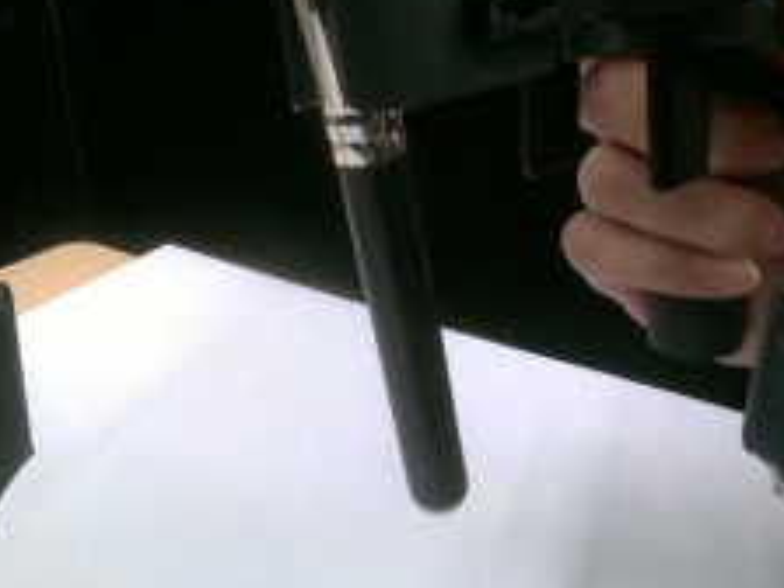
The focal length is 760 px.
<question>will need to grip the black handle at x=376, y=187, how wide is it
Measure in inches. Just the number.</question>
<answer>0.4</answer>
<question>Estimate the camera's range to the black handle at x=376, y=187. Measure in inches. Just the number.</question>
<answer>4.9</answer>
